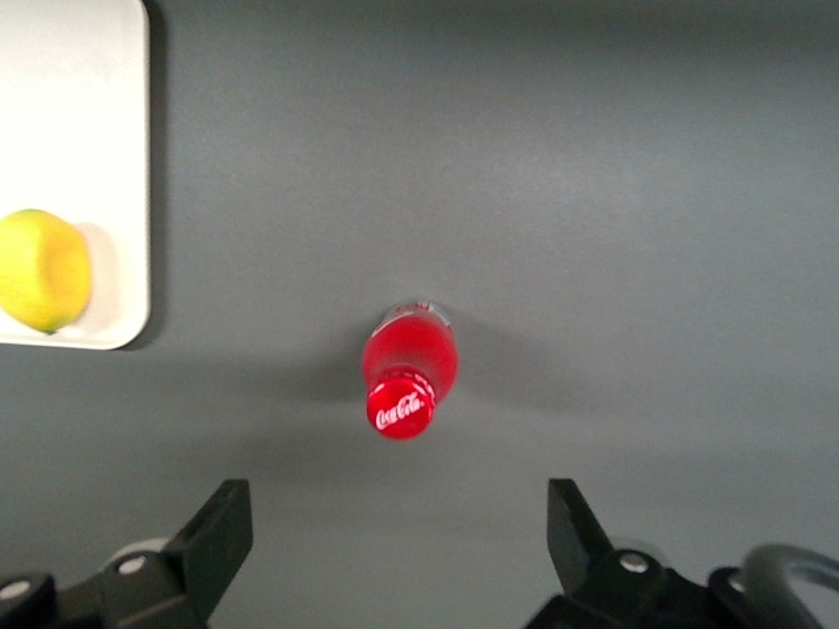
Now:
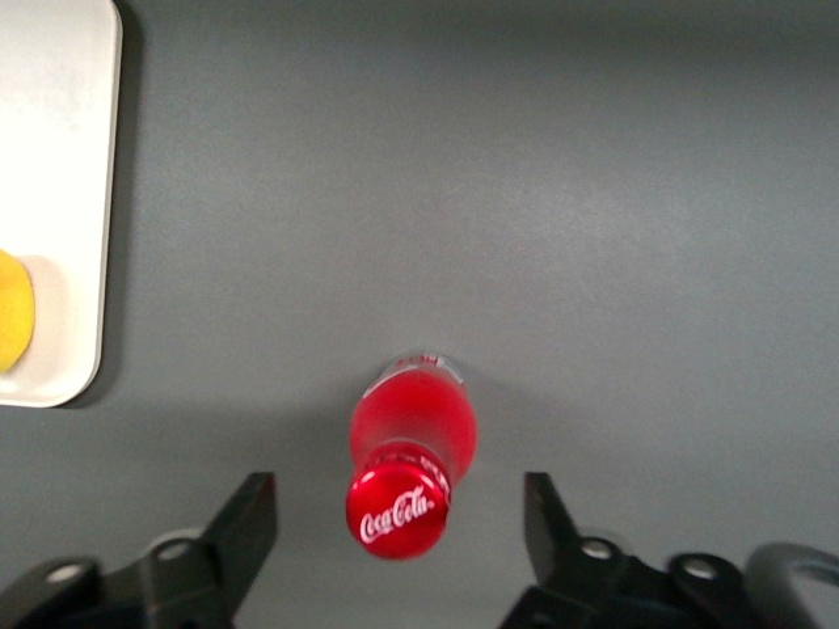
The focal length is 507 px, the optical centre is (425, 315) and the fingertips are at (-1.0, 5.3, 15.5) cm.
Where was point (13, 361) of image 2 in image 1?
[78, 312]
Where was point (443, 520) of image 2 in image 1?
[431, 415]
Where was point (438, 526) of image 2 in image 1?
[427, 418]
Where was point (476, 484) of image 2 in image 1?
[461, 405]
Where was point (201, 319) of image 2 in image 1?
[231, 274]
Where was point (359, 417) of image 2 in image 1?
[369, 350]
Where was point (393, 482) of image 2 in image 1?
[397, 390]
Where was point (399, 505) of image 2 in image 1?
[401, 404]
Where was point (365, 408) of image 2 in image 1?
[373, 343]
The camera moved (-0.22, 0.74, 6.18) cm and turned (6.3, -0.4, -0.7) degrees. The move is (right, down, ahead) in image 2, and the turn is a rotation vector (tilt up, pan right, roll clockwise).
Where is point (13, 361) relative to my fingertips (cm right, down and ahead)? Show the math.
Match in image 1: (78, 312)
Lens distortion: small
With the camera's turn undone = (78, 312) rotated by (-6.3, 0.4, 0.7) degrees = (81, 364)
Shift in x = 81 - 13 = 68 px
Pixels from centre = 81 - 425 = -344 px
Depth = (focal length * move right - pixels from centre * move ahead) / shift = (507 * (-0.22) - (-344) * 6.18) / 68 = (-111.54 - (-2125.92)) / 68 = 2014.38 / 68 = 29.6 cm
Right of the camera ~ -24.3 cm
Down from the camera ~ 2.7 cm
Offset = (right, down, depth) - fingertips = (-24.3, 2.7, 29.6) - (-1.0, 5.3, 15.5) = (-23.3, -2.6, 14.1) cm
Between the fingers? no
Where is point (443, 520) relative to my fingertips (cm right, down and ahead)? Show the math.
Match in image 1: (431, 415)
Lens distortion: small
With the camera's turn undone = (431, 415) rotated by (-6.3, 0.4, 0.7) degrees = (433, 475)
Shift in y = 475 - 520 = -45 px
Pixels from centre = 475 - 315 = 160 px
Depth = (focal length * move down - pixels from centre * move ahead) / shift = (507 * 0.74 - 160 * 6.18) / (-45) = (375.18 - 988.8) / (-45) = -613.62 / (-45) = 13.6 cm
Right of the camera = (x - centre x) * depth / focal length = (443 - 425) * 13.6 / 507 = 0.5 cm
Down from the camera = (y - centre y) * depth / focal length = (520 - 315) * 13.6 / 507 = 5.5 cm
Offset = (right, down, depth) - fingertips = (0.5, 5.5, 13.6) - (-1.0, 5.3, 15.5) = (1.5, 0.2, -1.9) cm
Between the fingers? yes
